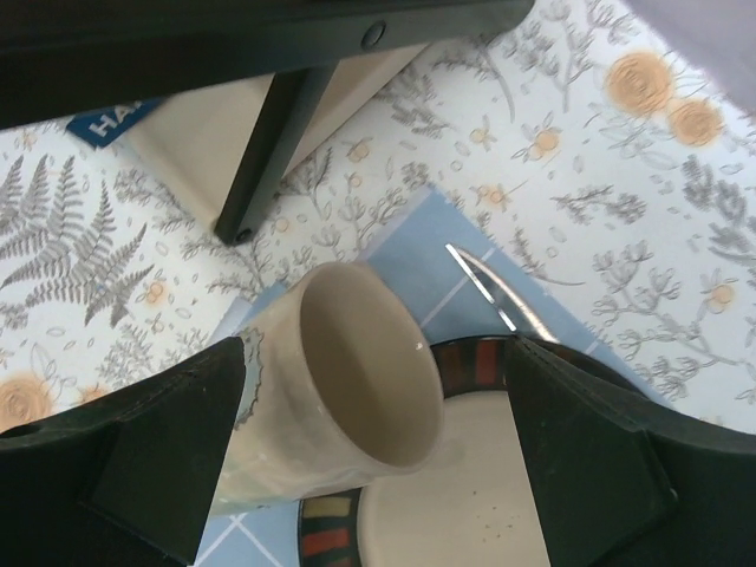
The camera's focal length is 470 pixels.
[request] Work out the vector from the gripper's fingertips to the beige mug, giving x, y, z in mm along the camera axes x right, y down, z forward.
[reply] (-24, 25, 13)
